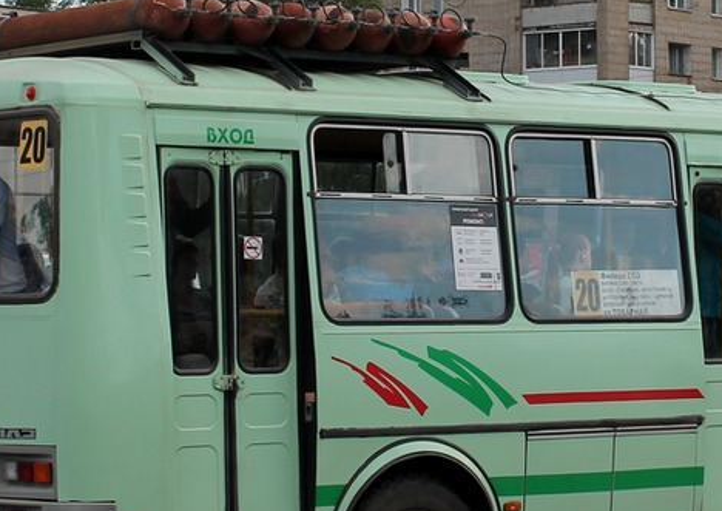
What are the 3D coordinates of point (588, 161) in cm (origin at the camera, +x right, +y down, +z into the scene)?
(116, -48, 1087)

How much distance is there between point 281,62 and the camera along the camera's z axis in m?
10.0

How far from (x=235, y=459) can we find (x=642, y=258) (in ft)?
8.96

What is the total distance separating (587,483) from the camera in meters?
10.5

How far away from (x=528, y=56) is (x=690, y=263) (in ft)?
210

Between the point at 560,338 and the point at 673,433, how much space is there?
0.88 m

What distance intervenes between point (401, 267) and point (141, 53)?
5.17ft

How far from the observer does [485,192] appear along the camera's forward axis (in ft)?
34.2

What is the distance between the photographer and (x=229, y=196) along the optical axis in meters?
9.52

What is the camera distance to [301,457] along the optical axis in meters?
9.51

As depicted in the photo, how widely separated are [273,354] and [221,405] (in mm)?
385

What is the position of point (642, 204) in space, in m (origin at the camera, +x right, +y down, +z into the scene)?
(1.46, -0.26, 11.05)

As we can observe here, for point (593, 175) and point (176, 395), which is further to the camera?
point (593, 175)

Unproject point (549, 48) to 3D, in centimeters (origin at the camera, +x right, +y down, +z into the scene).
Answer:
(658, -719, 7382)

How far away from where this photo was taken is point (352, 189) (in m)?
9.93

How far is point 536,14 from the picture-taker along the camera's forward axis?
7327cm

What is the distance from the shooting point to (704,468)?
11.0m

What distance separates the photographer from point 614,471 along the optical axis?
34.9 feet

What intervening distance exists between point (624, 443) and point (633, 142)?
158 cm
